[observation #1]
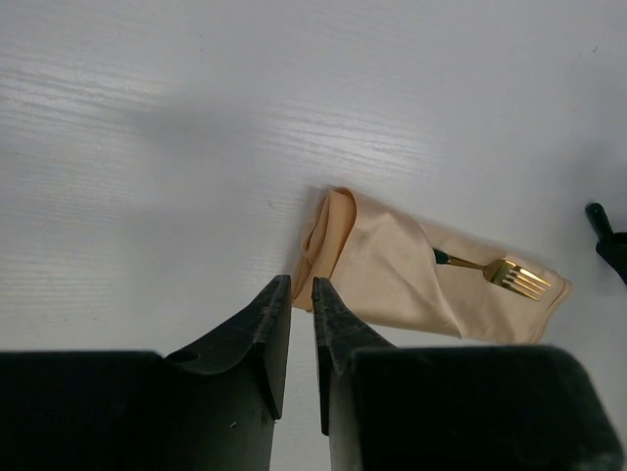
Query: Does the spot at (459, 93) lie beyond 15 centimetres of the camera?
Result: Yep
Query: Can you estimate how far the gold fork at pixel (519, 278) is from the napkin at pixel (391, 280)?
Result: Close to 12.9 centimetres.
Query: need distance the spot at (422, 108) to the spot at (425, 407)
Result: Looks like 28.1 centimetres.
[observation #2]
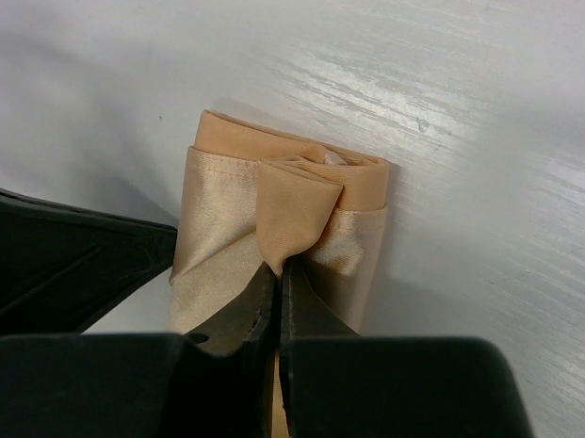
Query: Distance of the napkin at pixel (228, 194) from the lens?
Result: It's roughly 15.0 centimetres from the lens.
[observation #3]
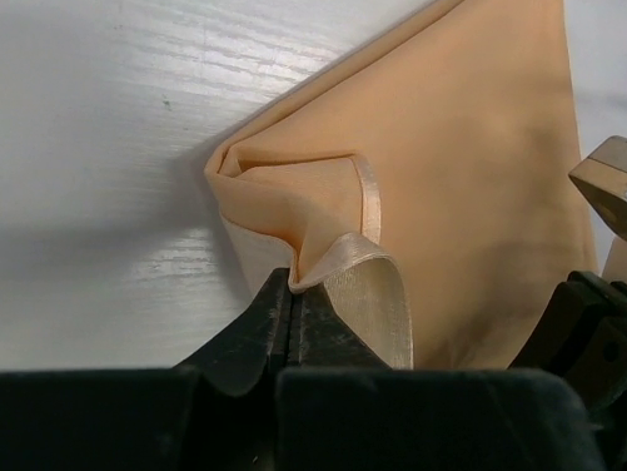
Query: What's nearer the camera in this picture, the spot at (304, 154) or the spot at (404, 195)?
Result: Looks like the spot at (304, 154).
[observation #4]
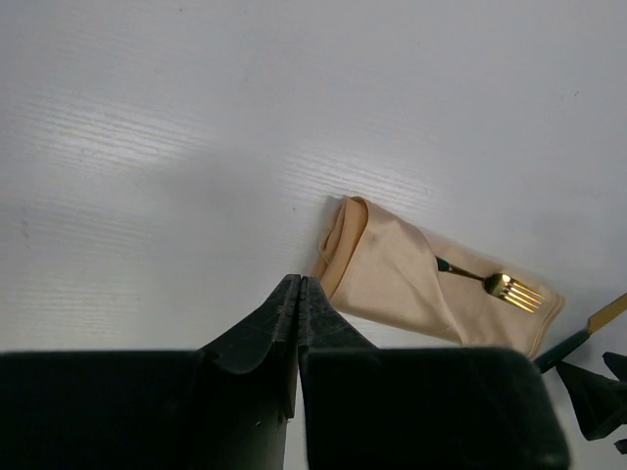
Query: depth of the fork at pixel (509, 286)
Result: I'd say 36.0 centimetres.
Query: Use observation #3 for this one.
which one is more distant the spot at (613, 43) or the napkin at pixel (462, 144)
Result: The spot at (613, 43) is the farther one.
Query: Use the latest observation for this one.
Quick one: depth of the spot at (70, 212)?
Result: Close to 25.5 centimetres.
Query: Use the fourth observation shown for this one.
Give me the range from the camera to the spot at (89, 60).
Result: It's 24.4 centimetres away.
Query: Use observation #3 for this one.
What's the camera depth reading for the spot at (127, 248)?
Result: 15.7 centimetres.
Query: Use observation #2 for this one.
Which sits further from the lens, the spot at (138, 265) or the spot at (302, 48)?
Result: My answer is the spot at (138, 265).
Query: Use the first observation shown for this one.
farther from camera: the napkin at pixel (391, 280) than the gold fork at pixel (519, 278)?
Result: Nope
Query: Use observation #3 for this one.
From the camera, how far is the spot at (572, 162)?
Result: Roughly 26.6 centimetres from the viewpoint.
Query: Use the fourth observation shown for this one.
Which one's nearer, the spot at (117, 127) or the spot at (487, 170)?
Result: Closer: the spot at (117, 127)
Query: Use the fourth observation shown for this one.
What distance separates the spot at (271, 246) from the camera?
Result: Estimated at 30.3 centimetres.
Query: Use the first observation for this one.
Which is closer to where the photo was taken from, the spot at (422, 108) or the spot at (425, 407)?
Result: The spot at (425, 407) is closer to the camera.
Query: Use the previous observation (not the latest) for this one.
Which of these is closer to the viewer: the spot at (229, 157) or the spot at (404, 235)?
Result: Pretty sure it's the spot at (229, 157).
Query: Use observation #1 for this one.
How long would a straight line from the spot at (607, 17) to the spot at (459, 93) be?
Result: Just about 15.4 centimetres.
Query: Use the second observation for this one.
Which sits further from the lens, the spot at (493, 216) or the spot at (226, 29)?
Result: My answer is the spot at (226, 29).
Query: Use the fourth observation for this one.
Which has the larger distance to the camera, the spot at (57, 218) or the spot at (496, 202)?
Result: It would be the spot at (496, 202).
